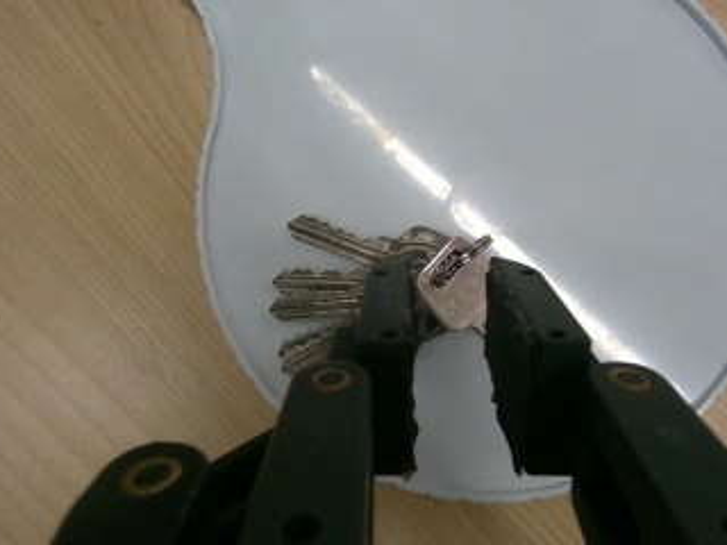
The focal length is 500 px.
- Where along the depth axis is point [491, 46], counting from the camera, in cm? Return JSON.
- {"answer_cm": 14.5}
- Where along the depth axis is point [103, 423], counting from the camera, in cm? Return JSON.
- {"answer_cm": 16.5}
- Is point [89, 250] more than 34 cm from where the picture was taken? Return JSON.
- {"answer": false}
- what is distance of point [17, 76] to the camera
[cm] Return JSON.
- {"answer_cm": 17.3}
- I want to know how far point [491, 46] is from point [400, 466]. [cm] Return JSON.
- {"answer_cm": 12.3}
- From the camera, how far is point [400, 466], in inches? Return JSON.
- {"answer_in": 3.1}
